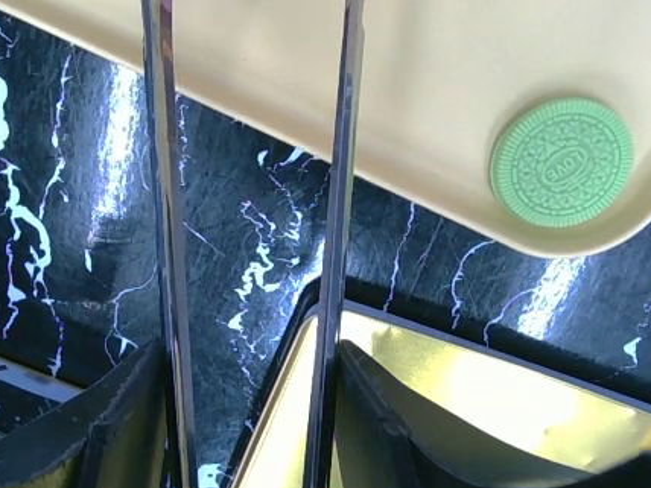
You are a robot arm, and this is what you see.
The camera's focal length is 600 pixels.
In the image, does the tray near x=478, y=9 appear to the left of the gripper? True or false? false
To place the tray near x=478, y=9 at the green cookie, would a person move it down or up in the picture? down
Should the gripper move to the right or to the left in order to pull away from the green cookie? left
